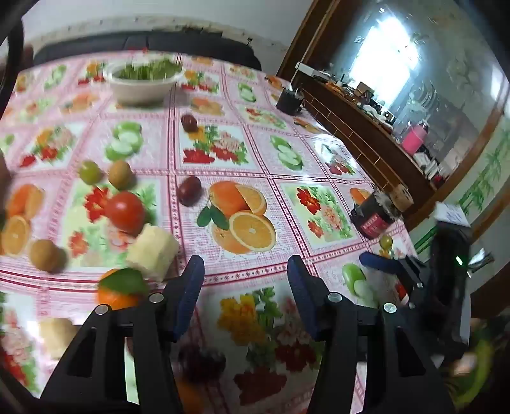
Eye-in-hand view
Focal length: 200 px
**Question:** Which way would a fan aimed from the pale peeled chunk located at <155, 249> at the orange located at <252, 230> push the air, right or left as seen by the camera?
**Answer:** Right.

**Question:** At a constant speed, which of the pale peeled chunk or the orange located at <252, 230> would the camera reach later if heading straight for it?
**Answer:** The orange.

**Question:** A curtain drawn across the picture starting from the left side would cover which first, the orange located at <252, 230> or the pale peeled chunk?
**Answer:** The pale peeled chunk.

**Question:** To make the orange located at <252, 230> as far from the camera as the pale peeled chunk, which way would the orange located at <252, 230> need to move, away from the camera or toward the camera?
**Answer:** Toward the camera.

